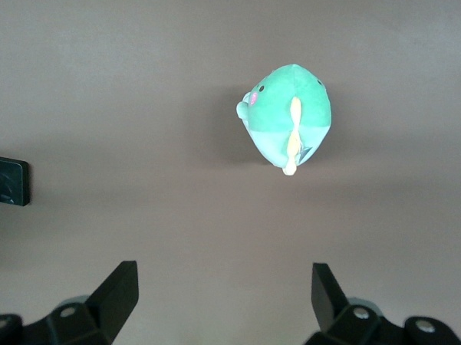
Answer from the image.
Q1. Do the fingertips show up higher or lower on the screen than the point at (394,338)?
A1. higher

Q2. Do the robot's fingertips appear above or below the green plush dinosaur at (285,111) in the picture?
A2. below

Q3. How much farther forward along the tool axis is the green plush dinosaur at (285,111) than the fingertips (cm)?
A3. 18.2

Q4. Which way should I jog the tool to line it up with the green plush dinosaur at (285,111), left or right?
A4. right

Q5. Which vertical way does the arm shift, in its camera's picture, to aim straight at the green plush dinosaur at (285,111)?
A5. up

